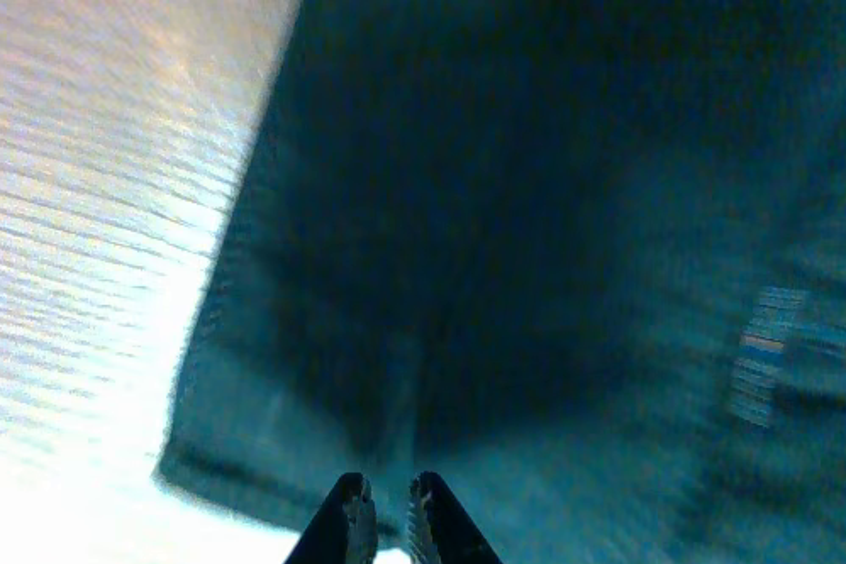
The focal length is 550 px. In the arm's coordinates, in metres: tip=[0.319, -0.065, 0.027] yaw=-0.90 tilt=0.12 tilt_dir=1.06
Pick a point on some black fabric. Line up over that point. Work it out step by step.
Black fabric: pixel (550, 170)
Where the gripper would land: (394, 390)
Offset right in the image ≈ 0.031 m
Offset up in the image ≈ 0.052 m
Image right, in the arm's axes = (cos(yaw), sin(yaw)) = (cos(-0.90), sin(-0.90)) = (0.622, -0.783)
Image up, in the arm's axes = (-sin(yaw), cos(yaw)) = (0.783, 0.622)
Move = offset right * image right + offset up * image up = 0.031 * (0.622, -0.783) + 0.052 * (0.783, 0.622) = (0.060, 0.008) m
New position = tip + move = (0.319, -0.065) + (0.060, 0.008) = (0.379, -0.057) m
Length of the move = sqrt(0.060^2 + 0.008^2) = 0.061 m
Lined up before moving (within 0.02 m)? 0.061 >= 0.02, so no
